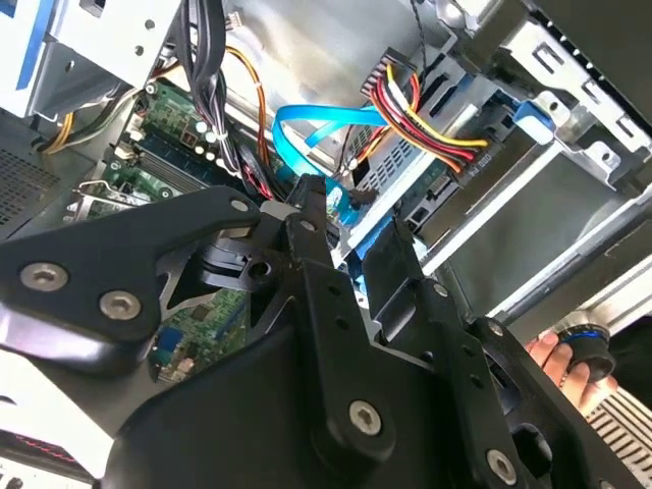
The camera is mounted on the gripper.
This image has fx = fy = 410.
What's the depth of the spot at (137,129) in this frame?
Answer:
Estimated at 0.291 m.
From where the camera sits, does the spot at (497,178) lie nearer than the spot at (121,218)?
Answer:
No
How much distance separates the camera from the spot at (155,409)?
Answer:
0.056 m or so.
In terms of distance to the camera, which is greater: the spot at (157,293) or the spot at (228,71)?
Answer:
Farther: the spot at (228,71)
